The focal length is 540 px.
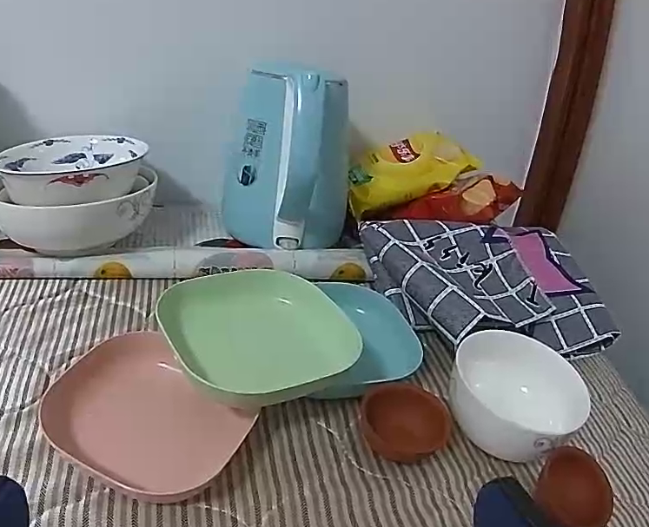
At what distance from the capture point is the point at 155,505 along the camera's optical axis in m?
0.303

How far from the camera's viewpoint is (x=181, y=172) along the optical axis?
0.689 m

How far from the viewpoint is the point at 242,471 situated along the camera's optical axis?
13.60 inches

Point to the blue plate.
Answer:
(370, 337)

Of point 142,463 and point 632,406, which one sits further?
point 632,406

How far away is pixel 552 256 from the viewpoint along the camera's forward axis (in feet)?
1.983

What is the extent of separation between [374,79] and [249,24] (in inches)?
7.16

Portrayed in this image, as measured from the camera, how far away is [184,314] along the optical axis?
0.417 meters

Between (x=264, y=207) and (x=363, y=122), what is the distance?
0.235 m

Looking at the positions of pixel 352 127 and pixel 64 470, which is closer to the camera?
pixel 64 470

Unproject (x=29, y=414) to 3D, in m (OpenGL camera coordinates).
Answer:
(-0.221, -0.111, -0.346)

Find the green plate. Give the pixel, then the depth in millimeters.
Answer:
(257, 337), 419 millimeters

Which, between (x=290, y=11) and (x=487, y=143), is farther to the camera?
(x=487, y=143)

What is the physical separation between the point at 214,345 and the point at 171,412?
0.063 m

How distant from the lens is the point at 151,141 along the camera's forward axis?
0.657 metres

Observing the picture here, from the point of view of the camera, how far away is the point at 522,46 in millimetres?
723

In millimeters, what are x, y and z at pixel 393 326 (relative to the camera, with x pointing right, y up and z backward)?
(64, -58, -491)

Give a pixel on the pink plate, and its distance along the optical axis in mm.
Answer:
(144, 415), 364 mm

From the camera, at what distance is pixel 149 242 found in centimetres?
59.6

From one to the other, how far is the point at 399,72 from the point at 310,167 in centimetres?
29.0
